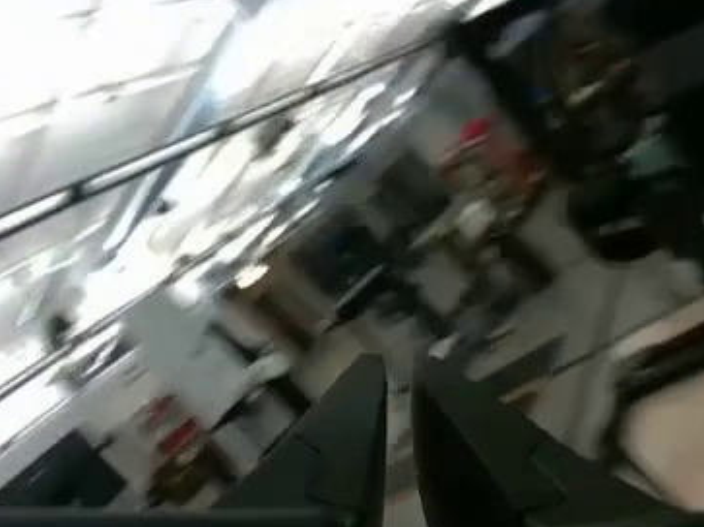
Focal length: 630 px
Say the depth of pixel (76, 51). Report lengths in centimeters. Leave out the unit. 311.2
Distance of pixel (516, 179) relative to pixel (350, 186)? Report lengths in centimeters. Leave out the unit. 123.5
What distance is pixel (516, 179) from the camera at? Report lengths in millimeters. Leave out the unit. 4598
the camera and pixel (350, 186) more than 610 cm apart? No
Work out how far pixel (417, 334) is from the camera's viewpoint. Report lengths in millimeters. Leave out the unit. 4526
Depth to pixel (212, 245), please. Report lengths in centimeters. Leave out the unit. 480.2
